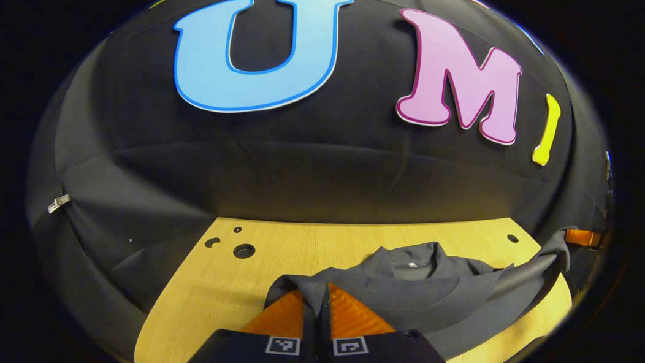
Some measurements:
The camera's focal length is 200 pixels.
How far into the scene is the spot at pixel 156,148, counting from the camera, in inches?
About 12.7 in

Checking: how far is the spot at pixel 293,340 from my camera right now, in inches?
About 2.3 in

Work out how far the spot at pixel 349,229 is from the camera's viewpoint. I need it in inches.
About 19.3 in

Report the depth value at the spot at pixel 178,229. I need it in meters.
About 0.443 m

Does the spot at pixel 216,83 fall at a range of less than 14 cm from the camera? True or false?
False

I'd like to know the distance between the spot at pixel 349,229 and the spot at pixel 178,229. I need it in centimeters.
About 48.9 cm

